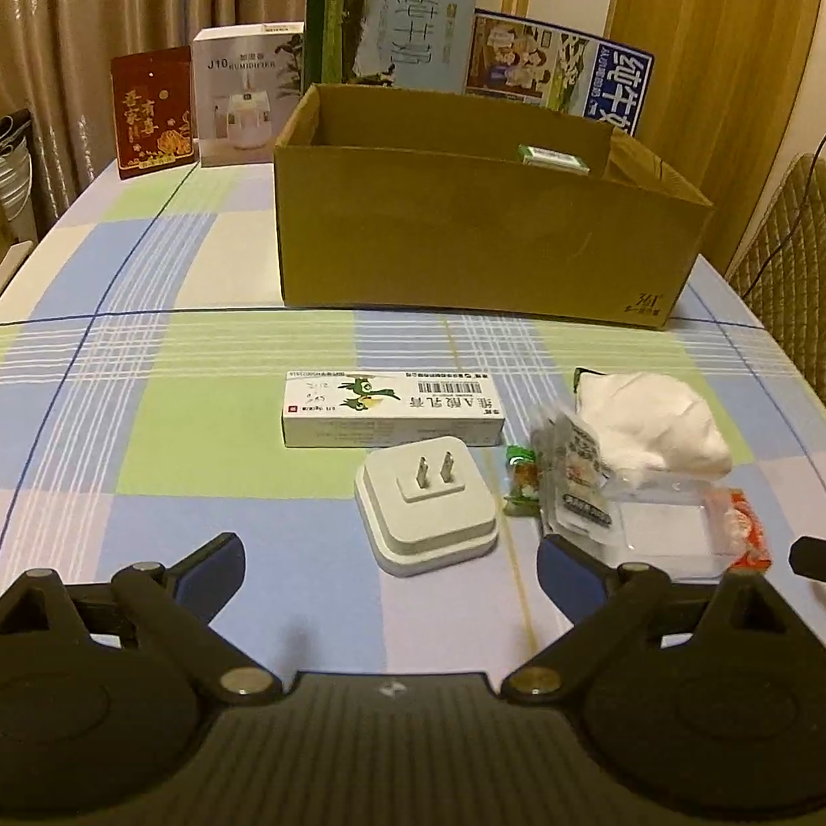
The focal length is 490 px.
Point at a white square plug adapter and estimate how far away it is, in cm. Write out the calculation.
Location: (428, 513)
Endpoints: (363, 521), (488, 488)
Span in the image = √((488 − 363)² + (521 − 488)²) = 129 px
Real span ≈ 6.3 cm
Distance = focal length × real span / span in the image = 490 × 6.3 / 129 = 23.9 cm
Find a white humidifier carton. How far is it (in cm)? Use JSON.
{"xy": [247, 93], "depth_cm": 48.3}
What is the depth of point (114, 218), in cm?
45.3
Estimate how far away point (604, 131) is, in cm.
43.5
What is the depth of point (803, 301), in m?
0.67
